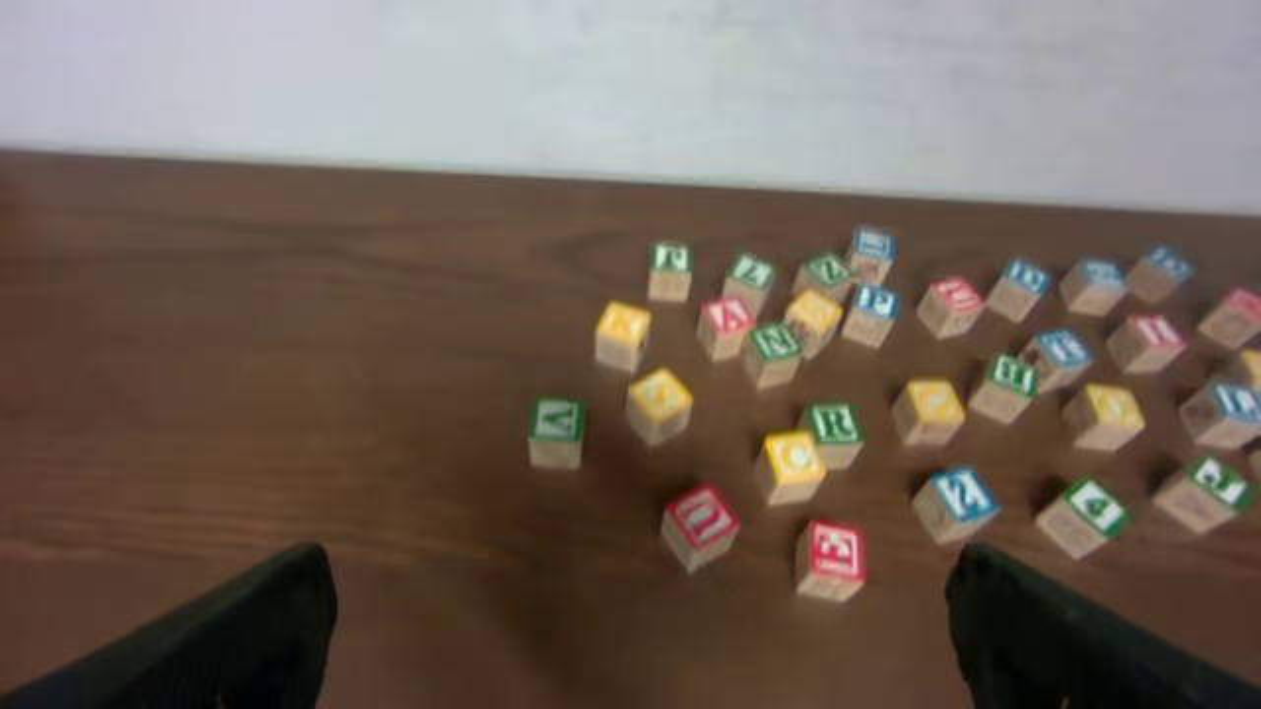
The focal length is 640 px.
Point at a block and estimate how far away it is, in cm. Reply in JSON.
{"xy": [1084, 520], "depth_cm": 35.8}
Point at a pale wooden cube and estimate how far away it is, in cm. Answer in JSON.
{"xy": [830, 564], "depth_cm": 33.4}
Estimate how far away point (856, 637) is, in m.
0.340
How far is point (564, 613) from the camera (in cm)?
33.8
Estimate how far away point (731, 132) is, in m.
0.528
